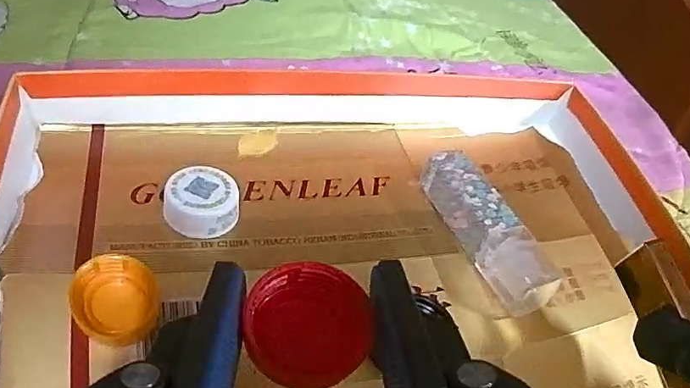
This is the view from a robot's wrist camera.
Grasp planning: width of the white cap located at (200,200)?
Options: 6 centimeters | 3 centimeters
3 centimeters
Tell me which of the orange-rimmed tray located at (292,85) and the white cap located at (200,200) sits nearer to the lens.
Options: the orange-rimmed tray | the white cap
the white cap
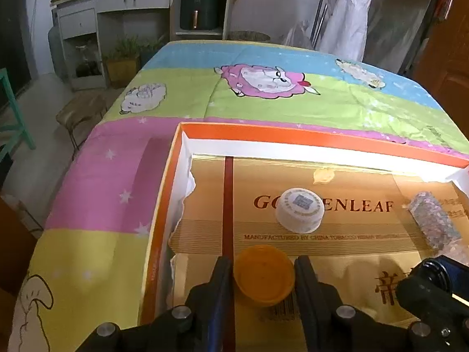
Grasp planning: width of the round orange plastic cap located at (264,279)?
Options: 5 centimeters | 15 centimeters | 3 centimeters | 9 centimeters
3 centimeters
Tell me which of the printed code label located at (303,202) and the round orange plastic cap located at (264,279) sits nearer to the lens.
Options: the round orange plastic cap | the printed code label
the round orange plastic cap
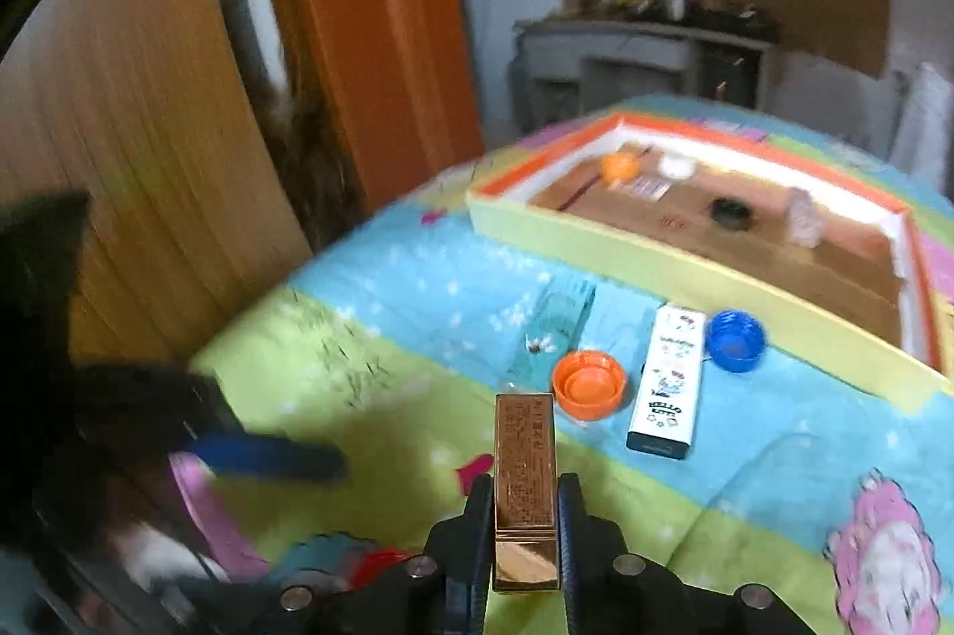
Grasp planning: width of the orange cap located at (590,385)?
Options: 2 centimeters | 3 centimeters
3 centimeters
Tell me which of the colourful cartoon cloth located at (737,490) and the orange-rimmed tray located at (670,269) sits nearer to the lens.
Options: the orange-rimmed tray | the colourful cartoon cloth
the colourful cartoon cloth
